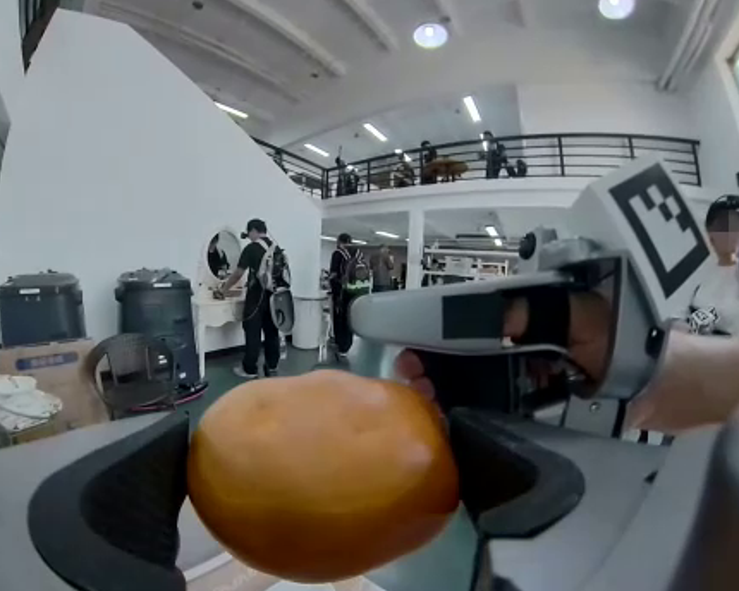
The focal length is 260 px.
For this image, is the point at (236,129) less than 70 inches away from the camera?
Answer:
No
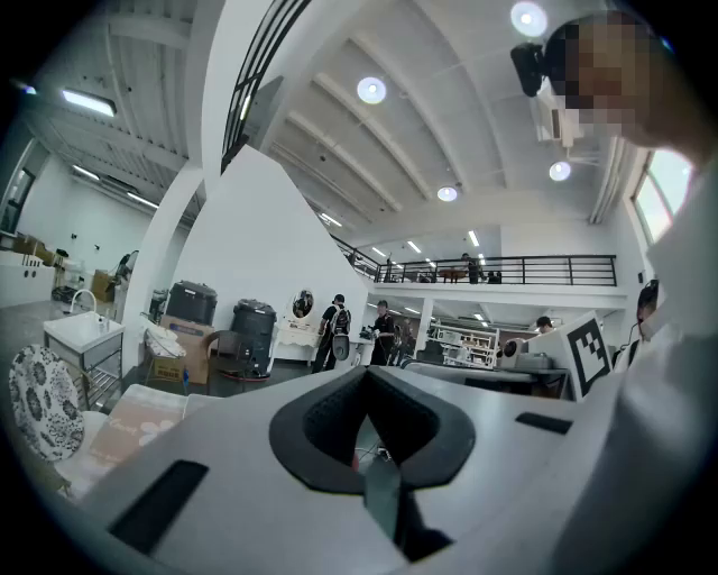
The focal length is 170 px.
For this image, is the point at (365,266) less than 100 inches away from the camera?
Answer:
No
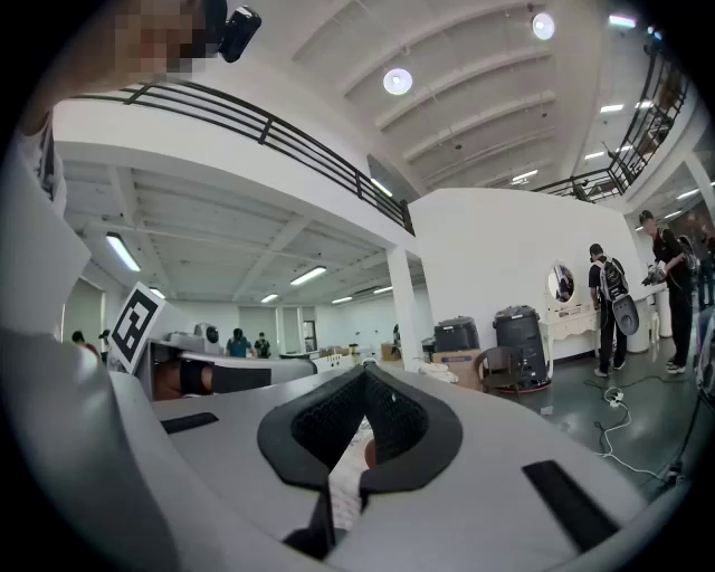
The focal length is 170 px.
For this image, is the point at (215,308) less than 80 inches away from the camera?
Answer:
No
